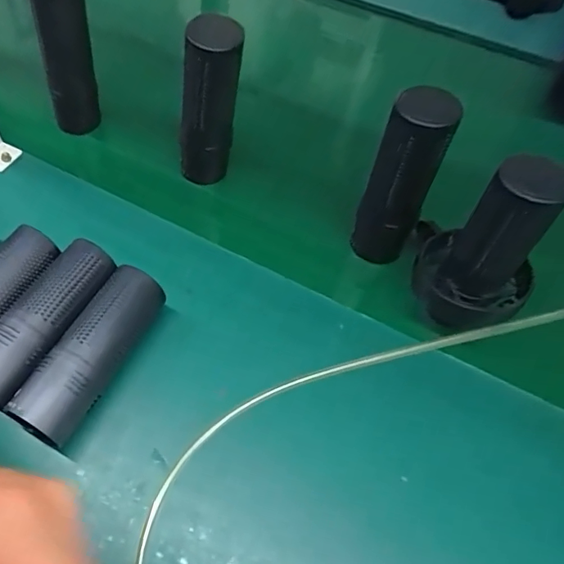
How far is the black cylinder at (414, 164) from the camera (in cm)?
46.9
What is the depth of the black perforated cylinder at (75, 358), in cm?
44.4
